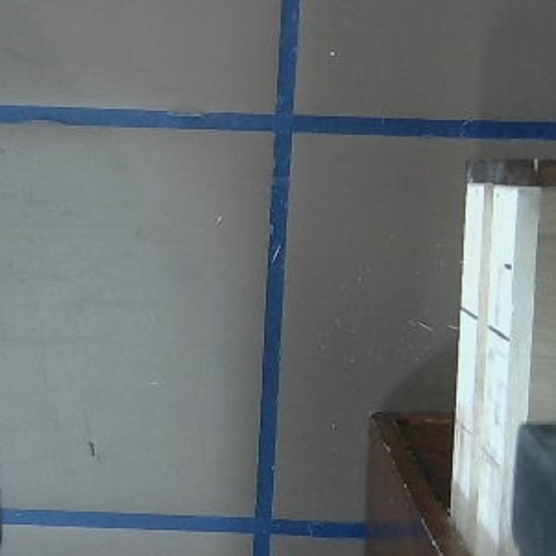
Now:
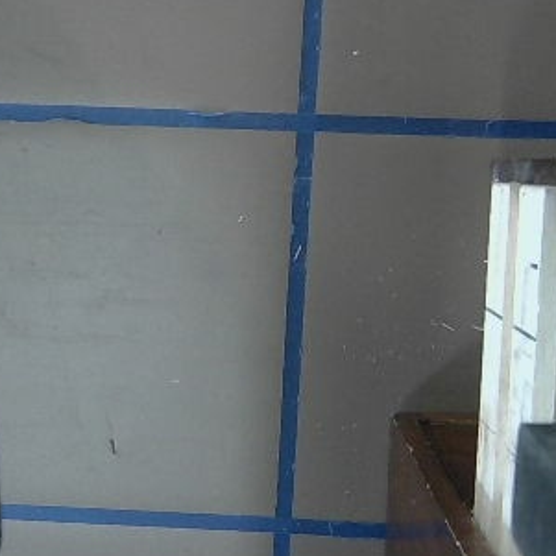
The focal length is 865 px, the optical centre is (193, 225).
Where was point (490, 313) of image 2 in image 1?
[465, 313]
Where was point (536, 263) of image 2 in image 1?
[510, 263]
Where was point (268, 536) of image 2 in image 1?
[248, 537]
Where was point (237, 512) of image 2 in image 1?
[218, 513]
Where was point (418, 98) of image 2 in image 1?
[395, 99]
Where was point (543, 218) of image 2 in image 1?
[517, 219]
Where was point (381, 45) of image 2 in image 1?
[358, 46]
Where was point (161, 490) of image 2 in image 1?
[140, 492]
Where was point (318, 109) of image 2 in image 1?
[296, 110]
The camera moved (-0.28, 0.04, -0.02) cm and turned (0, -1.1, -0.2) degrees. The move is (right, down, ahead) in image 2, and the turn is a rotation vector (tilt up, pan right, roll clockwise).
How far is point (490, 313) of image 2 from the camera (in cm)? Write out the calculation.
Match in image 1: (465, 313)
Lens distortion: small
With the camera's turn undone = (465, 313) rotated by (0, 1.1, 0.2) degrees = (483, 315)
Shift in x = 483 - 490 = -7 px, too small to triangulate
Depth by eye ≈ 37.0 cm
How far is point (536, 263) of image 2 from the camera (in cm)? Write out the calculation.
Match in image 1: (510, 263)
Lens distortion: small
With the camera's turn undone = (510, 263) rotated by (0, 1.1, 0.2) degrees = (529, 264)
Shift in x = 529 - 536 = -7 px, too small to triangulate
Depth by eye ≈ 31.8 cm
